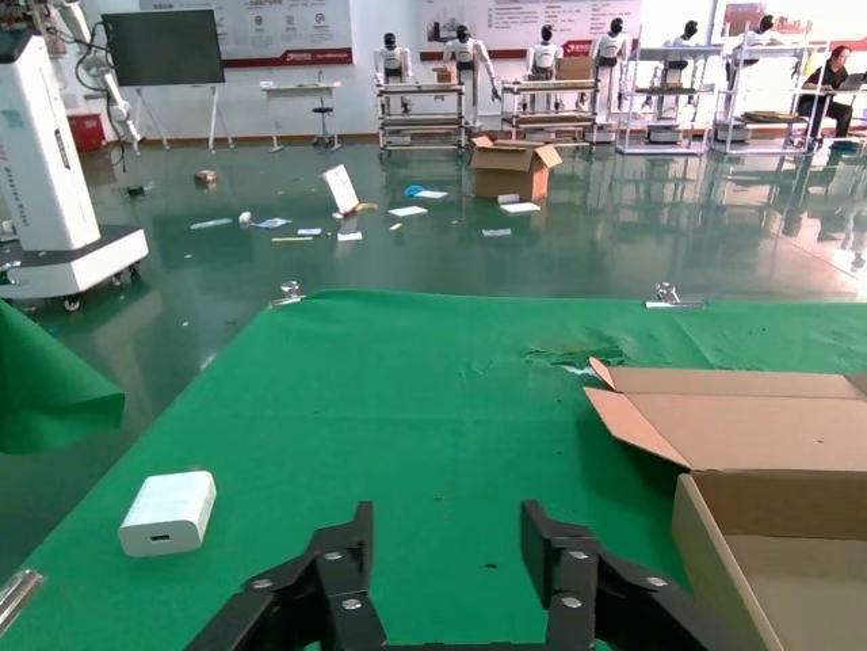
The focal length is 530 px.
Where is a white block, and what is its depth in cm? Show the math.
Location: (167, 513)
Opposite edges: (162, 475), (172, 554)
Size in pixels = √((172 − 162)² + (554 − 475)²) = 80 px
True size ≈ 6.4 cm
Distance from the camera = focal length × true size ÷ size in pixels = 530 × 6.4 ÷ 80 = 42.4 cm
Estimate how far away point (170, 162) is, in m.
5.26
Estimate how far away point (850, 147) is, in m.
4.71
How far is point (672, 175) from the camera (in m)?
4.33
